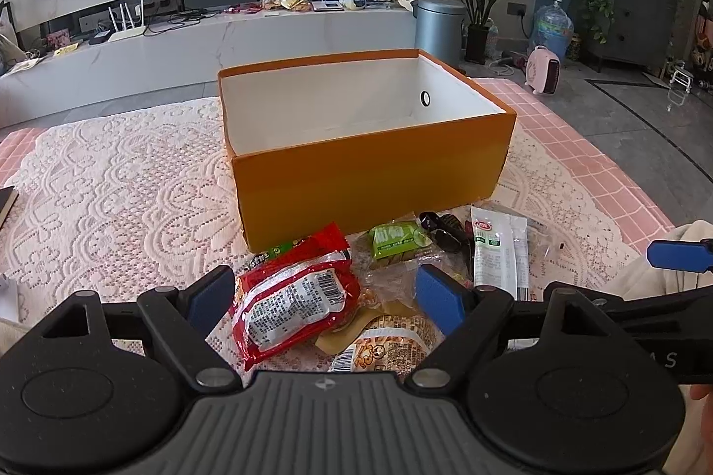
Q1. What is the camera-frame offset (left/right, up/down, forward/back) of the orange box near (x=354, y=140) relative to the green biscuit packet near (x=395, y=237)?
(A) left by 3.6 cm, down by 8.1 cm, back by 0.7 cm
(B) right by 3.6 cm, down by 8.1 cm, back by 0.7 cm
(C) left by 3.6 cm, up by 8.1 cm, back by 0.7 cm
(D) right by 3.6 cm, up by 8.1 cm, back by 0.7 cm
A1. C

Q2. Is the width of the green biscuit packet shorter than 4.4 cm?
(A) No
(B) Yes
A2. B

